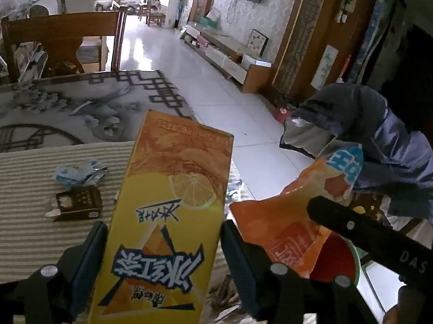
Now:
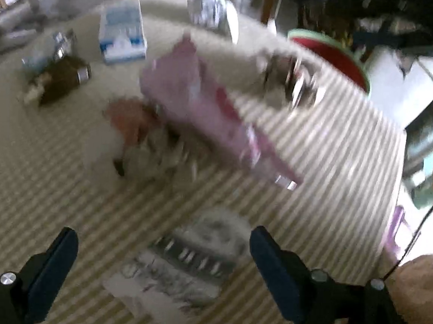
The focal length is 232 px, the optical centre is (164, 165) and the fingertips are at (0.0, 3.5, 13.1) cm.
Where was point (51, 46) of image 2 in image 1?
[86, 170]
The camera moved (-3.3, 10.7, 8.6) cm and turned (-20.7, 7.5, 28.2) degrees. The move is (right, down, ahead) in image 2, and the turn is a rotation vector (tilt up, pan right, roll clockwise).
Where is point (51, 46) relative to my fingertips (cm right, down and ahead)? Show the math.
In image 1: (86, 170)
Lens distortion: too large to triangulate
Depth ≈ 23.3 cm
Right of the camera ≈ -14.0 cm
Down from the camera ≈ -14.7 cm
Offset = (right, down, depth) - fingertips = (-14.0, -14.7, 23.3) - (0.0, 3.5, 13.1) = (-14.0, -18.2, 10.2) cm
If I closed now, would that point be between the fingertips? no
